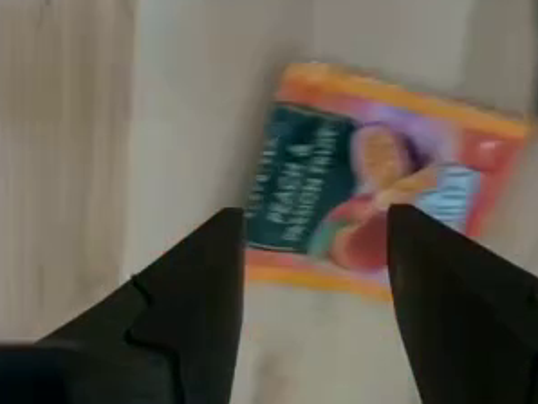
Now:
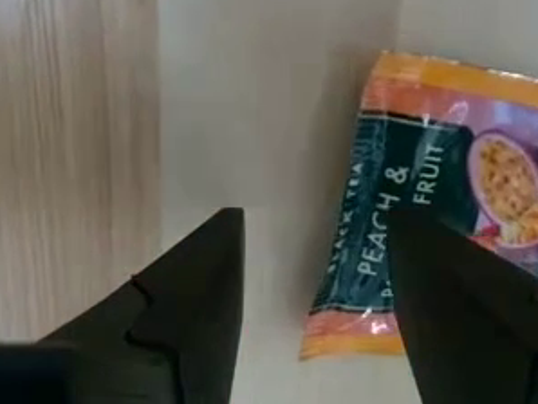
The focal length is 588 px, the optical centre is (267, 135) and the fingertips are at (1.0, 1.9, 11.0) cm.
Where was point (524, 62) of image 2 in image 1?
[399, 73]
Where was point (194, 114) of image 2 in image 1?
[157, 91]
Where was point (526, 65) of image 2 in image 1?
[400, 76]
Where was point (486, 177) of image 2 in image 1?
[367, 156]
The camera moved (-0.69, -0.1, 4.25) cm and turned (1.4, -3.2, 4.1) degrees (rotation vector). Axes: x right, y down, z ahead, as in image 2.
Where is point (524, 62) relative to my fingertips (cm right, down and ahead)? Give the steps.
Match in image 1: (399, 73)
Lens distortion: small
Corrected for the turn = (399, 73) rotated by (-1.4, 3.2, -4.1) degrees = (429, 76)
Disparity in x = 429 - 524 = -95 px
Pixels from centre = 429 - 267 = 162 px
Depth = (focal length · move right - pixels from centre · move ahead) / disparity = (588 · (-0.69) - 162 · 4.25) / (-95) = (-405.72 - 688.5) / (-95) = -1094.22 / (-95) = 11.5 cm
Right of the camera = (x - centre x) · depth / focal length = (524 - 267) · 11.5 / 588 = 5.0 cm
Down from the camera = (y - centre y) · depth / focal length = (62 - 135) · 11.5 / 588 = -1.4 cm
Offset = (right, down, depth) - fingertips = (5.0, -1.4, 11.5) - (1.0, 1.9, 11.0) = (4.0, -3.3, 0.5) cm
Between the fingers? no
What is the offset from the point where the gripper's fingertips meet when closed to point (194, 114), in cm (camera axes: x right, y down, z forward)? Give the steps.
Match in image 1: (157, 91)
Lens distortion: small
Corrected for the turn = (157, 91) rotated by (-1.4, 3.2, -4.1) degrees = (188, 112)
Disparity in x = 188 - 194 = -6 px, too small to triangulate
Depth by eye ≈ 10.7 cm
Right of the camera = (x - centre x) · depth / focal length = (194 - 267) · 10.7 / 588 = -1.3 cm
Down from the camera = (y - centre y) · depth / focal length = (114 - 135) · 10.7 / 588 = -0.4 cm
Offset = (right, down, depth) - fingertips = (-1.3, -0.4, 10.7) - (1.0, 1.9, 11.0) = (-2.3, -2.3, -0.3) cm
Between the fingers? no
